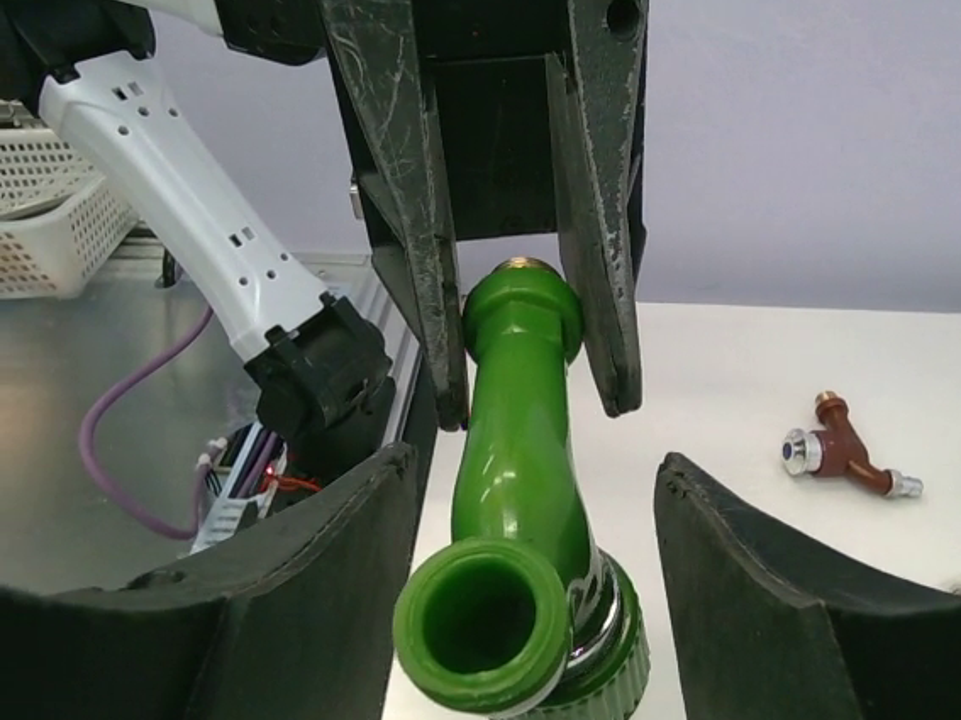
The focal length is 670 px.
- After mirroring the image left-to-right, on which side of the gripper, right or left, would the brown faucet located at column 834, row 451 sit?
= left
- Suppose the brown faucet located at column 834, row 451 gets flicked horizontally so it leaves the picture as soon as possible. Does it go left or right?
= right
